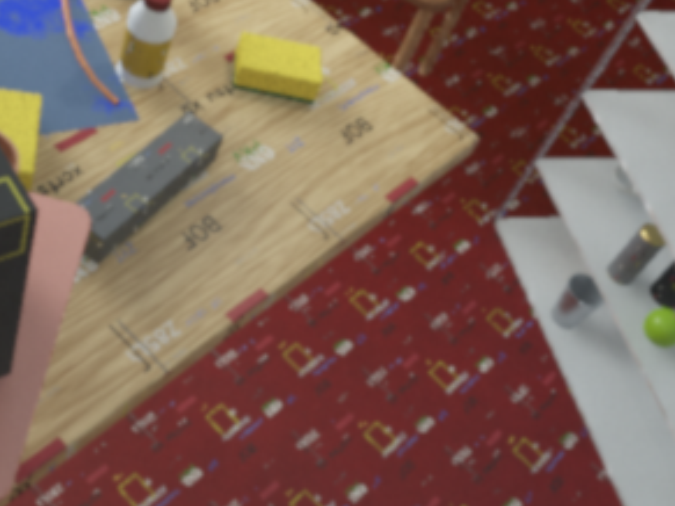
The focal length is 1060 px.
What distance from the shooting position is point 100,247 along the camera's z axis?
0.95 metres

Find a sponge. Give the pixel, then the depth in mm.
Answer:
[277,68], 1155 mm

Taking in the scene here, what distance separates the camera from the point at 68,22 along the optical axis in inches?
44.76

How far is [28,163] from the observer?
3.157ft

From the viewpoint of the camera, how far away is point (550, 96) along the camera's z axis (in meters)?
2.74

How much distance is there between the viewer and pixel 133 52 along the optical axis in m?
1.08

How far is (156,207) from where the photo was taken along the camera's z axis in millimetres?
1015

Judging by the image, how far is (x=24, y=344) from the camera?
75.0 centimetres
